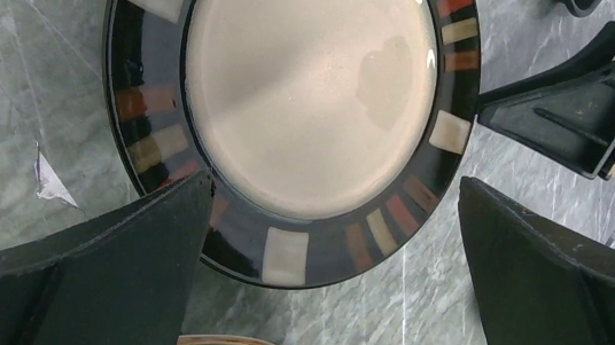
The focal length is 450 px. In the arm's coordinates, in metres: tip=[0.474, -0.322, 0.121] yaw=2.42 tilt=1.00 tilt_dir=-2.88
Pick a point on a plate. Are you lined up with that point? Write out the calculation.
Plate: pixel (292, 25)
Where the gripper would land, going straight down: (230, 154)
Error right in the image ≈ 0.032 m
Error up in the image ≈ 0.062 m
Image right, in the arm's axes = (cos(yaw), sin(yaw)) = (cos(2.42), sin(2.42)) = (-0.751, 0.661)
Image up, in the arm's axes = (-sin(yaw), cos(yaw)) = (-0.661, -0.751)
Move = error right × image right + error up × image up = 0.032 × (-0.751, 0.661) + 0.062 × (-0.661, -0.751) = (-0.065, -0.025) m
Goal = tip + move = (0.474, -0.322) + (-0.065, -0.025) = (0.409, -0.347) m
Length of the move = √((-0.065)² + (-0.025)²) = 0.070 m
Lined up (within 0.02 m)? 0.070 ≥ 0.02, so no
